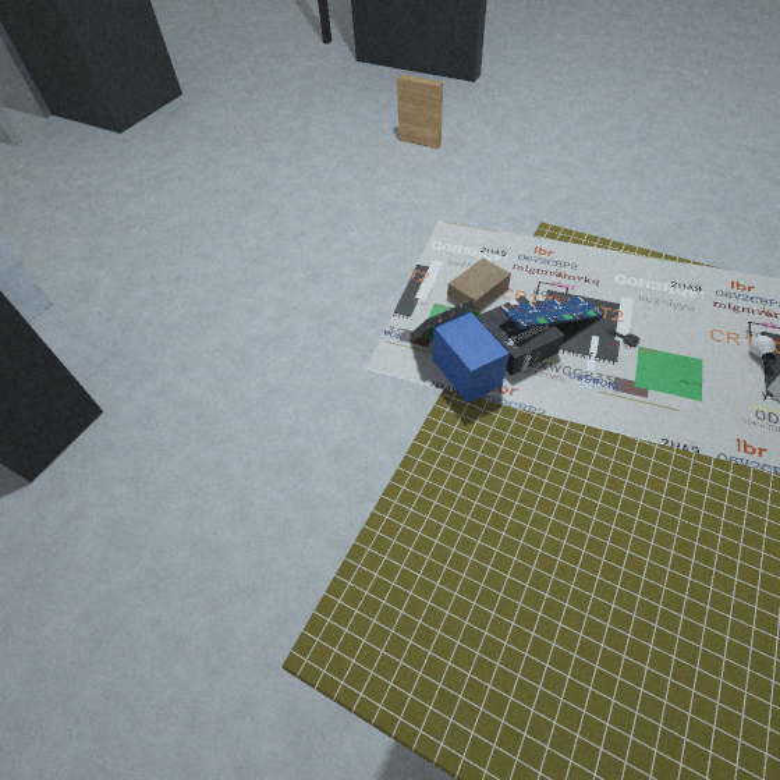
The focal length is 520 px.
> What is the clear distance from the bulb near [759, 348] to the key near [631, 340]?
140mm
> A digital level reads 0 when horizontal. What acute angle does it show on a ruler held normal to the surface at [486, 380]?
0 deg
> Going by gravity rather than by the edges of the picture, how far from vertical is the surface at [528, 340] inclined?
90 deg
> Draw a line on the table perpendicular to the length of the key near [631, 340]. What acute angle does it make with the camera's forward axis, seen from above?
38 deg
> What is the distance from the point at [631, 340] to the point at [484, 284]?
223mm
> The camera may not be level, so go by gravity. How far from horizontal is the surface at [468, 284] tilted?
1 deg
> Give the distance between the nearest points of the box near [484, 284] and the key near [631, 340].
160mm
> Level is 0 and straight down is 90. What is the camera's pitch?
53 deg
